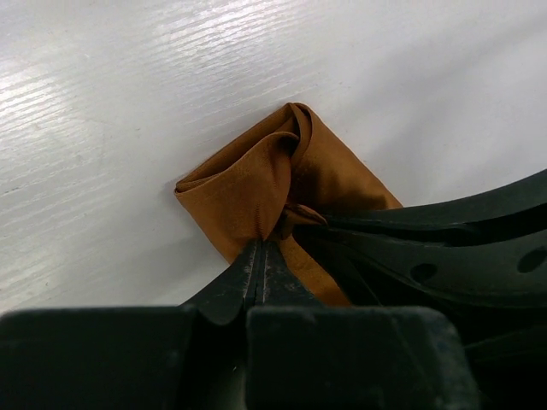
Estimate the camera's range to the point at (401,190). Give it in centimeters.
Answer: It's roughly 21.3 cm from the lens.
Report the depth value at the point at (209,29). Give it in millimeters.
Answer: I'd say 142 mm.
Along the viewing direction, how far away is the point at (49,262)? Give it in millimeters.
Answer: The point at (49,262) sits about 142 mm away.
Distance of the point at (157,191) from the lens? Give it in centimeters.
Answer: I'd say 15.2 cm.
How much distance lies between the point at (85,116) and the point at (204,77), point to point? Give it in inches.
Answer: Close to 2.0 in.
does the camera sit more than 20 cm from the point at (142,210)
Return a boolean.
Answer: False
